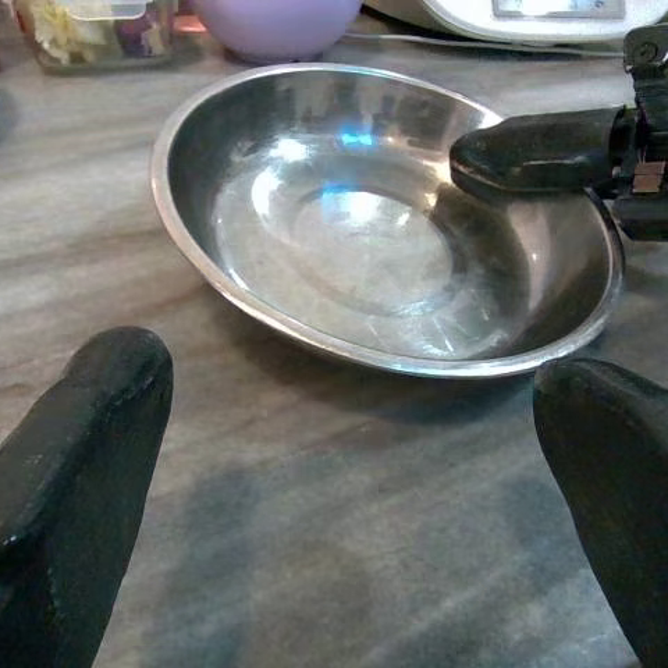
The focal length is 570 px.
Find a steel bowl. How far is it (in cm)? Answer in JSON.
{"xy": [306, 194], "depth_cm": 23.7}
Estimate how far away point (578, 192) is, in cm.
21.1
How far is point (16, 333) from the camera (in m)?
0.173
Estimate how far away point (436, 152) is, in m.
0.252
